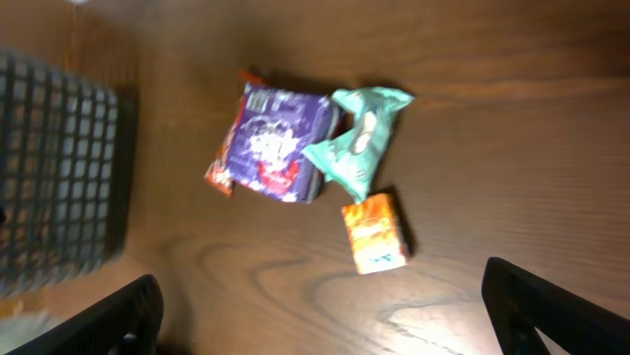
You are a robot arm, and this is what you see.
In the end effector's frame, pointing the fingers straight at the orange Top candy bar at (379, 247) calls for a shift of 6.7 cm to the right and 12.8 cm down.
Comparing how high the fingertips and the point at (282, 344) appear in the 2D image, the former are higher.
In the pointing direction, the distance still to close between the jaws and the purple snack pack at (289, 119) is 27.9 cm.
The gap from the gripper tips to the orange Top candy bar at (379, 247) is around 24.1 cm.
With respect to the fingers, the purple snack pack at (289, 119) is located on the left.
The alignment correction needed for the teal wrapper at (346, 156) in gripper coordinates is 3.4 cm to the right and 4.7 cm down.
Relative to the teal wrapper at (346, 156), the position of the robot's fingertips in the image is lower.
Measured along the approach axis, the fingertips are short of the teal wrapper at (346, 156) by 23.6 cm.
